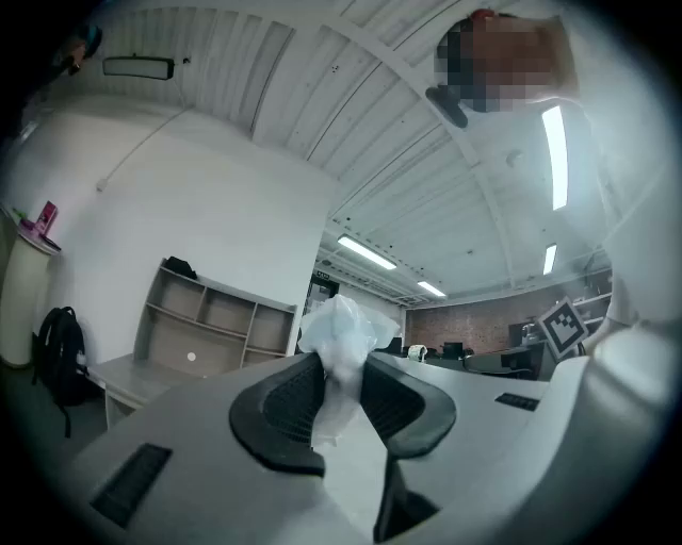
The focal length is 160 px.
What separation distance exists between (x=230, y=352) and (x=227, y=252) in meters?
0.668

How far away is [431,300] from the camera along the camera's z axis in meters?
5.097

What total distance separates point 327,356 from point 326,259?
318.7cm

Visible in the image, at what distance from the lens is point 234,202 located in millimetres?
1066

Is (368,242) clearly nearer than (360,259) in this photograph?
Yes

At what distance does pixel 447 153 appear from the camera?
1.269 metres

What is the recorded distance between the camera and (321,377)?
90mm

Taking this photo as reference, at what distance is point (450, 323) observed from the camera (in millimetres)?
4440

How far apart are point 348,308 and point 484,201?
262.6 centimetres

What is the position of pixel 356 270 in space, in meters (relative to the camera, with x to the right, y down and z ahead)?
(0.358, -0.041, 3.881)

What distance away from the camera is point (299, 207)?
1.413m

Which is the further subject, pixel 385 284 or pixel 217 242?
pixel 385 284

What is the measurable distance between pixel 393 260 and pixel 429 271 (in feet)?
3.599

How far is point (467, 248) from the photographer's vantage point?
2561 mm

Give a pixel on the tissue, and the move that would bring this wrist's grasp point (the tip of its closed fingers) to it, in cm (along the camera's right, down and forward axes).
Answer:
(339, 350), offset (-0.9, -0.9, -2.4)

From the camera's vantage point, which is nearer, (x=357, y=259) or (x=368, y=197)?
(x=368, y=197)

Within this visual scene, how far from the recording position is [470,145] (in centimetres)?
95.8

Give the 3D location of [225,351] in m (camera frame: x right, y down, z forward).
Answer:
(-0.731, 0.499, 0.816)
